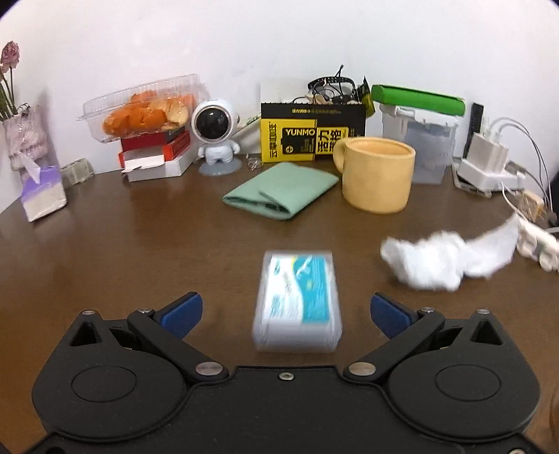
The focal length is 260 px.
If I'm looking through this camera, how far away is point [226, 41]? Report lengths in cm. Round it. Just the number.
40
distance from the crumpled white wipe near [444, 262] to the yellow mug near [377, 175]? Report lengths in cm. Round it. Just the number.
13
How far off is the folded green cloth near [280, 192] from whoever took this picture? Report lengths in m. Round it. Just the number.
0.31
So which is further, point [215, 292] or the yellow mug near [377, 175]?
yellow mug near [377, 175]
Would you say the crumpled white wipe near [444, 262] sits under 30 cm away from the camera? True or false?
True.
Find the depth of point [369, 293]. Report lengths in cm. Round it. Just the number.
20
